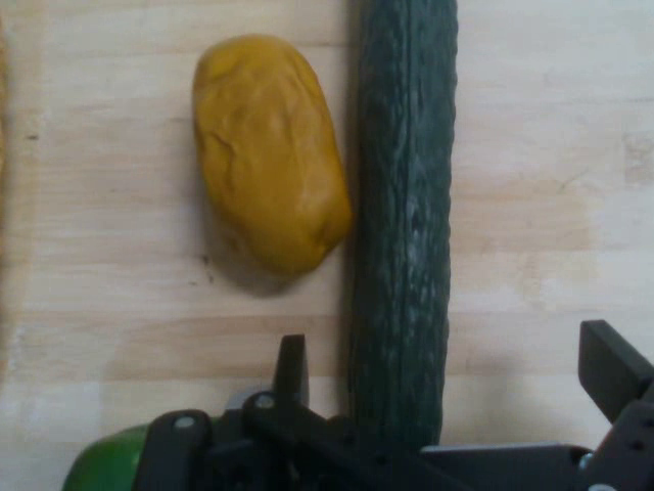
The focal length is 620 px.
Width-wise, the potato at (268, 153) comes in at 5 cm.
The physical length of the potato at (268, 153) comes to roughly 9 cm.
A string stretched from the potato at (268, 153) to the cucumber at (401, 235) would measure 5 cm.
